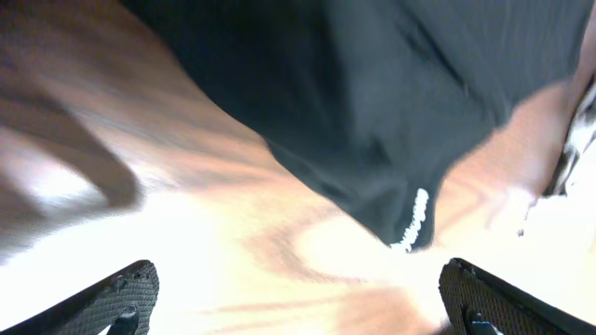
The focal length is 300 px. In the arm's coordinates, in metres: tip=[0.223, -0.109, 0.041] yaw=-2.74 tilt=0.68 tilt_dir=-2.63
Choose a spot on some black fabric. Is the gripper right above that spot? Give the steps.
Black fabric: pixel (373, 84)
Spot straight below the gripper: (223, 208)
Offset right in the picture ≈ 0.093 m
Offset up in the picture ≈ 0.047 m
Picture right, in the arm's axes = (cos(yaw), sin(yaw)) = (cos(-2.74), sin(-2.74)) = (-0.920, -0.391)
Picture up, in the arm's axes = (-sin(yaw), cos(yaw)) = (0.391, -0.920)
Move = offset right × picture right + offset up × picture up = 0.093 × (-0.920, -0.391) + 0.047 × (0.391, -0.920) = (-0.067, -0.080) m
Goal = tip + move = (0.223, -0.109) + (-0.067, -0.080) = (0.156, -0.189) m
Distance to move = √((-0.067)² + (-0.080)²) = 0.104 m
Lined up (within 0.02 m)? 0.104 ≥ 0.02, so no
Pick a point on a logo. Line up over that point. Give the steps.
Logo: pixel (419, 210)
Spot straight below the gripper: (223, 208)
Offset right in the picture ≈ 0.164 m
Offset up in the picture ≈ -0.058 m
Picture right, in the arm's axes = (cos(yaw), sin(yaw)) = (cos(-2.74), sin(-2.74)) = (-0.920, -0.391)
Picture up, in the arm's axes = (-sin(yaw), cos(yaw)) = (0.391, -0.920)
Move = offset right × picture right + offset up × picture up = 0.164 × (-0.920, -0.391) + (-0.058) × (0.391, -0.920) = (-0.174, -0.011) m
Goal = tip + move = (0.223, -0.109) + (-0.174, -0.011) = (0.049, -0.120) m
Distance to move = √((-0.174)² + (-0.011)²) = 0.174 m
Lined up to begin with (within 0.02 m)? 0.174 ≥ 0.02, so no
